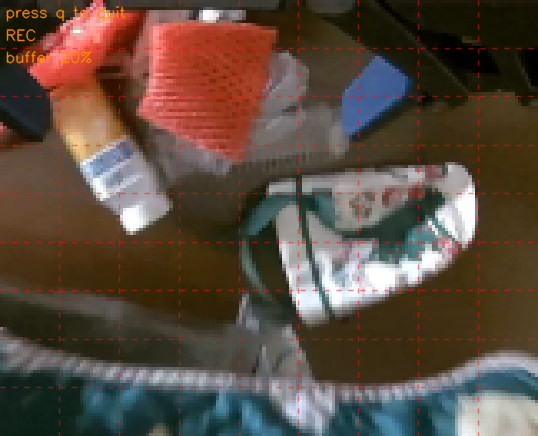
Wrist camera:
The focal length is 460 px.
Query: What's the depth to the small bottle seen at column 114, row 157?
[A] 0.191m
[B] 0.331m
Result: [B]
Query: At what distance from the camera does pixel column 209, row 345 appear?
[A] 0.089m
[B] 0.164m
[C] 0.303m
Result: [C]
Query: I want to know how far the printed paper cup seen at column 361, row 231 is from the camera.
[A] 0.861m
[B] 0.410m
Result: [B]
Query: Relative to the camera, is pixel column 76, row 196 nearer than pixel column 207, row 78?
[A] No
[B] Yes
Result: [A]
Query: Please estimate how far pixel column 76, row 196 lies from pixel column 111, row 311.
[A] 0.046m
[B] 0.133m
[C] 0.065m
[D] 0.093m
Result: [B]
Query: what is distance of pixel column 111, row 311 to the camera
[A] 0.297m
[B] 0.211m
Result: [A]
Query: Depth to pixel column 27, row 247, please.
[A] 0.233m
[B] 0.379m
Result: [B]
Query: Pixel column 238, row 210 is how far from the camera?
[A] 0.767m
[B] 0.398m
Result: [B]
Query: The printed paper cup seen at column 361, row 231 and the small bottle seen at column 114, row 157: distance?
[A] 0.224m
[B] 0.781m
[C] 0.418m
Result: [A]
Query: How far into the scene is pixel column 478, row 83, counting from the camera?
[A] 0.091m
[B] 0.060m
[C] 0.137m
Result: [A]
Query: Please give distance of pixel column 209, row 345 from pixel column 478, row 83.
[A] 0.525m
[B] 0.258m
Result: [B]
